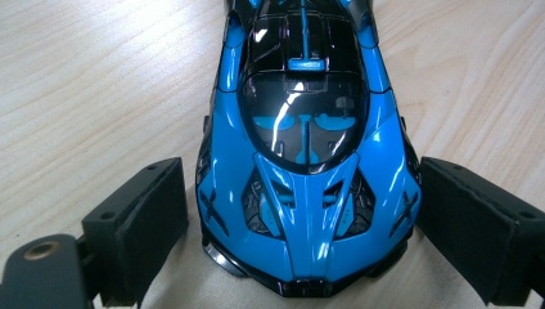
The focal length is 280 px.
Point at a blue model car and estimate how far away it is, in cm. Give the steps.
Pixel: (309, 196)
Endpoints: (202, 148), (411, 148)
Apparent span = 411 − 202 = 209 px
Actual span ≈ 5.8 cm
Depth = focal length × actual span / apparent span = 280 × 5.8 / 209 = 7.8 cm
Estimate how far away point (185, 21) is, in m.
0.153
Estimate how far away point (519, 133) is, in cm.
12.2
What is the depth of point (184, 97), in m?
0.128
